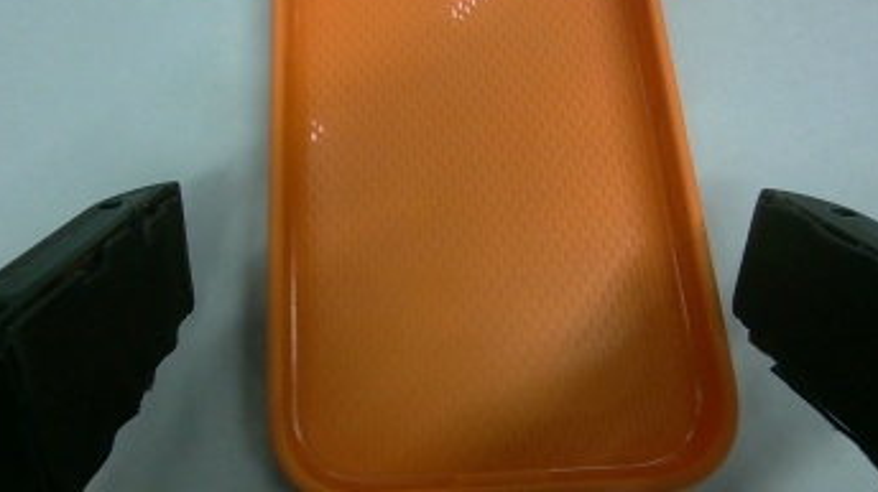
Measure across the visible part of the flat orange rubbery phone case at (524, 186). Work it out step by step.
Actual size ≈ 7.9 cm
Opposite edges: (271, 186), (695, 186)
Size in the image = 695 - 271 = 424 px
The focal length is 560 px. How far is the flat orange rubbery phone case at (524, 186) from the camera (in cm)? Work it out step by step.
Depth = focal length · actual size / size in the image = 560 · 7.9 / 424 = 10.4 cm
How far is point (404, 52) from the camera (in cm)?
11.6
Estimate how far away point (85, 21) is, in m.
0.125
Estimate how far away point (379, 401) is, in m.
0.098
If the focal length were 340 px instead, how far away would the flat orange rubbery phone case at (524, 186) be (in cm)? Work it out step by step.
Depth = focal length · actual size / size in the image = 340 · 7.9 / 424 = 6.3 cm
